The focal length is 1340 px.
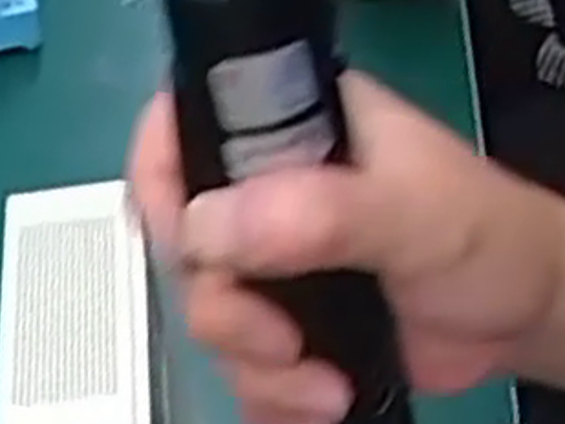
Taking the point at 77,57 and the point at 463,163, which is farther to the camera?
the point at 77,57

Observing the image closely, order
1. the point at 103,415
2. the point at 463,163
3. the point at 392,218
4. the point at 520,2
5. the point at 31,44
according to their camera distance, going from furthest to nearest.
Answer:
the point at 520,2, the point at 31,44, the point at 103,415, the point at 463,163, the point at 392,218

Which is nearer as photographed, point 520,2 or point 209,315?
point 209,315

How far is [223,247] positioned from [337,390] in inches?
2.38

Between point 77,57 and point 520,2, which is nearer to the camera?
point 77,57

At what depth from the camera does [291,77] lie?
297 mm

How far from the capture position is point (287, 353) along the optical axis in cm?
33.4

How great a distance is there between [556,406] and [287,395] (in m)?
0.106

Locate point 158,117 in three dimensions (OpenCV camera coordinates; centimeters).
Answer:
(-3.1, -2.3, 33.5)

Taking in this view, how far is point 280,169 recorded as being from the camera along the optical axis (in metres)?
0.305

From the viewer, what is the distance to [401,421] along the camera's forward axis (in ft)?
1.198

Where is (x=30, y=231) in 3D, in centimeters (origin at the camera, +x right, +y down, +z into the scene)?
(-9.7, 0.7, 51.9)

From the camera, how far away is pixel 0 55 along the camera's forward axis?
75.2 centimetres

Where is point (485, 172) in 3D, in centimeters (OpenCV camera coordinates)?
(5.2, -1.0, 34.3)

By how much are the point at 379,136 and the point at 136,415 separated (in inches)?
6.64

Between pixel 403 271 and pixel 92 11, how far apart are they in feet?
1.624

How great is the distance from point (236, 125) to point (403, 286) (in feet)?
0.186

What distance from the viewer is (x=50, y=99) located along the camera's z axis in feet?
2.448

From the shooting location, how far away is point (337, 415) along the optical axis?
13.44 inches

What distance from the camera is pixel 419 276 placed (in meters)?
0.316

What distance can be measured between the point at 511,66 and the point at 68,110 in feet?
1.153

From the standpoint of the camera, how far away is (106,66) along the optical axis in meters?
0.755

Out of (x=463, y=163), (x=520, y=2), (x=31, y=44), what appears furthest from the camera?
(x=520, y=2)
